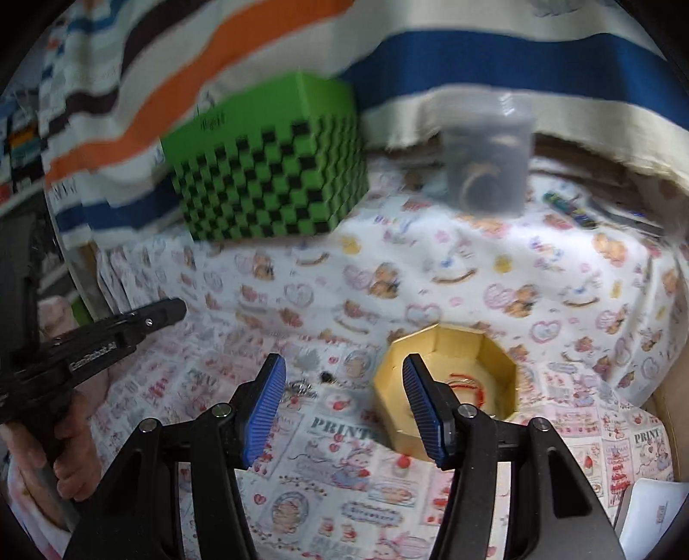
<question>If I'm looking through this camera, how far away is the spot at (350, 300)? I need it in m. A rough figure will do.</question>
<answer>0.26 metres.</answer>
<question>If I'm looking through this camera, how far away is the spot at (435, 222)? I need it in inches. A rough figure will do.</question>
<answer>8 inches.</answer>
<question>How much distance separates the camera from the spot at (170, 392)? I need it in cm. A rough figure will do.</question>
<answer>25 centimetres.</answer>
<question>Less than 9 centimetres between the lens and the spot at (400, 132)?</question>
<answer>No.</answer>
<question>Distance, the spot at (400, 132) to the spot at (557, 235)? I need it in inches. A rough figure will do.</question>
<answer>6 inches.</answer>
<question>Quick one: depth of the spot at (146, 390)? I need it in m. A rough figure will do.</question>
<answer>0.26 metres.</answer>
